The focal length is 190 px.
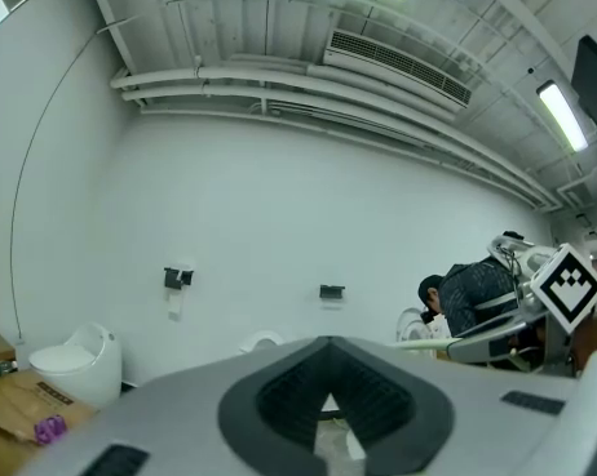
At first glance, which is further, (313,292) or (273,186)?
(273,186)

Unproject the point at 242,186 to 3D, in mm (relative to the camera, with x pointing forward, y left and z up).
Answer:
(1579, 464, 420)

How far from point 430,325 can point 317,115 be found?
210.8 cm

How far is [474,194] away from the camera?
1917mm

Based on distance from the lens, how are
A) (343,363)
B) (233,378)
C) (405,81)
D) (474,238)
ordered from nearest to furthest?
(233,378) → (343,363) → (405,81) → (474,238)

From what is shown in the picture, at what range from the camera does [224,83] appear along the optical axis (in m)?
1.43

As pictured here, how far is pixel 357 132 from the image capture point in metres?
1.78

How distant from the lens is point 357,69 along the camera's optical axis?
47.77 inches

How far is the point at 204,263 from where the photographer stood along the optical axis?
4.656 ft

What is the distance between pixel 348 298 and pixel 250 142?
1598mm

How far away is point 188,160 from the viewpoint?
5.211 feet

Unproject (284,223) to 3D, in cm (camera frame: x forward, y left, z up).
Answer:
(154.4, 10.8, 11.2)

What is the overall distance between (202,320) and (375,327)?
4.374ft

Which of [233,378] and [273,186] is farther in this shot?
[273,186]

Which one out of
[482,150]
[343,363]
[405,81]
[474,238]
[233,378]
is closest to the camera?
[233,378]

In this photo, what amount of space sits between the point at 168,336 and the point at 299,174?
1649 mm

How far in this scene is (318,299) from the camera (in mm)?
1435

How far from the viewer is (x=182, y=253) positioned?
1.42 meters

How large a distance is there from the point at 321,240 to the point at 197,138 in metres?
1.47

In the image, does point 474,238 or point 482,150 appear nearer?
point 482,150

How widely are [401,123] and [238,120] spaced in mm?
1533

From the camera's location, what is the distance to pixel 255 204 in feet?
5.10

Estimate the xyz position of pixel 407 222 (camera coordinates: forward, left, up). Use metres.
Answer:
(1.672, -1.035, 0.155)
